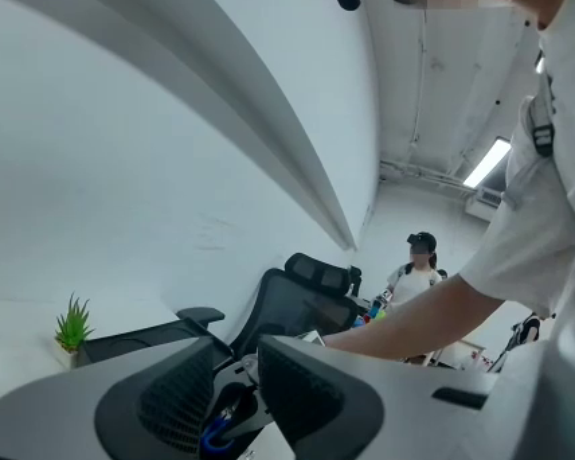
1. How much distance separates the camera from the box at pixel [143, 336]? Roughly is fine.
0.25 meters.
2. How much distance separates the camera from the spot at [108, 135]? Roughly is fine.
0.29 meters.
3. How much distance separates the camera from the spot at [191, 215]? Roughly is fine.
0.55 meters.
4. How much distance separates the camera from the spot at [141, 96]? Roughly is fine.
0.32 meters.
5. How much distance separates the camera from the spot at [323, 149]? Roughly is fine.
0.89 meters.
